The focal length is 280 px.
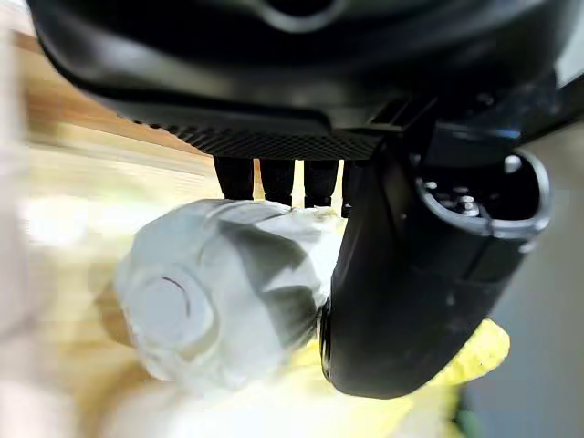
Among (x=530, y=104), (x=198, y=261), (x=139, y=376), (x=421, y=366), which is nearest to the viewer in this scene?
(x=530, y=104)

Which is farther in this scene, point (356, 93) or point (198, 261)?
point (198, 261)

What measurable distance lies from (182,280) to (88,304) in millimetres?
46

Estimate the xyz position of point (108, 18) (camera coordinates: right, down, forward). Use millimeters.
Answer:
(-29, -31, 40)

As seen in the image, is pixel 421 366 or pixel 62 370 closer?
pixel 421 366

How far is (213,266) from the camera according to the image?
86mm

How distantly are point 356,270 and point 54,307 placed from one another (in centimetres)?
10.3

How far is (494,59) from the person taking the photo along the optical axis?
42 mm

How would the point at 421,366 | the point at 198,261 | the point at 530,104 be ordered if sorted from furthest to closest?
1. the point at 198,261
2. the point at 421,366
3. the point at 530,104

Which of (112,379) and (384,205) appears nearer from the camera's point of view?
(384,205)

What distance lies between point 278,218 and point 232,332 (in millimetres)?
41

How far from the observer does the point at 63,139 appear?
0.13 m

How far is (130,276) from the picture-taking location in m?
0.09

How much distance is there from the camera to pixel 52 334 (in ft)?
0.30

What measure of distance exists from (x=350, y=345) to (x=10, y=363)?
0.10 metres

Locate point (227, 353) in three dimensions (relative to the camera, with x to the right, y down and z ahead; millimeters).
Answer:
(-25, 41, 91)

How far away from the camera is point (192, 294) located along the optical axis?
0.09 meters

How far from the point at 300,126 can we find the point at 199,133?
0.03 meters

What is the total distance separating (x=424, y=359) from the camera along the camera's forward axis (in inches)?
2.54

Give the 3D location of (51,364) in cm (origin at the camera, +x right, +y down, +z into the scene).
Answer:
(-8.4, 4.5, 9.1)

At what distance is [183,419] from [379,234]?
0.11 m

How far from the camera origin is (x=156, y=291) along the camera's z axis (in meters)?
0.09

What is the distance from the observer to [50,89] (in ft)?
0.40
